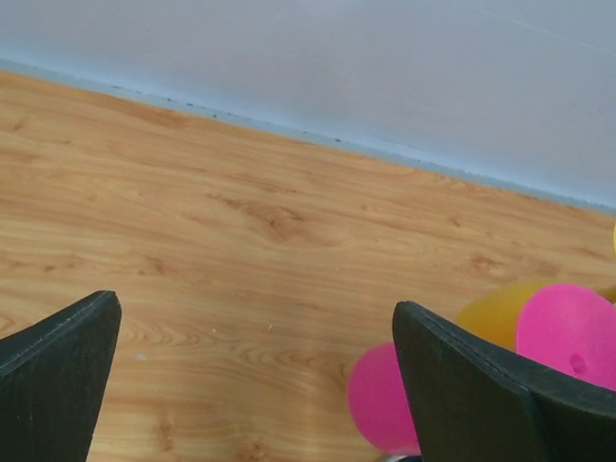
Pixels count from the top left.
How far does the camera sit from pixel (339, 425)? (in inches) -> 20.0in.
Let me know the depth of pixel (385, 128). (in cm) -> 74.2cm.
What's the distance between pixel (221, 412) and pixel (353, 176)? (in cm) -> 38.2cm.
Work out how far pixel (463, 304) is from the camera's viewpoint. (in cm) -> 65.6cm.
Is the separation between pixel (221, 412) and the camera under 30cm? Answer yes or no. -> No.
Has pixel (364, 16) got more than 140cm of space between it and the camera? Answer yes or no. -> No.
